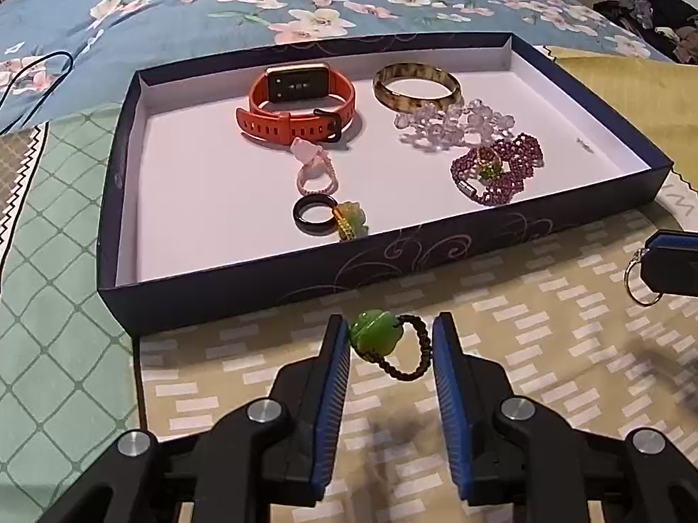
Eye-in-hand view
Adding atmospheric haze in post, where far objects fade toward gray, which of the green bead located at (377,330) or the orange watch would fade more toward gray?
The orange watch
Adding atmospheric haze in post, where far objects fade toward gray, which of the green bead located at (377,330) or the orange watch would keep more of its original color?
The green bead
